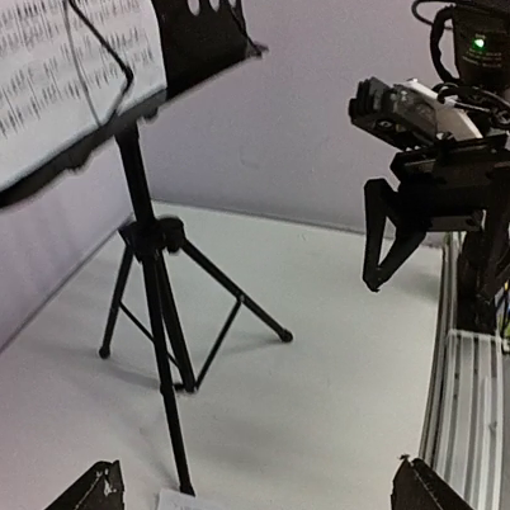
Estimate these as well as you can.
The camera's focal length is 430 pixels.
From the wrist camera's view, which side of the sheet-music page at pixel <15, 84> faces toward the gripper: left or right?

right

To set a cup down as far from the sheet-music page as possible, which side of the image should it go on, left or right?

right

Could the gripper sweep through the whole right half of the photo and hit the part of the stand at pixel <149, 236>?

no

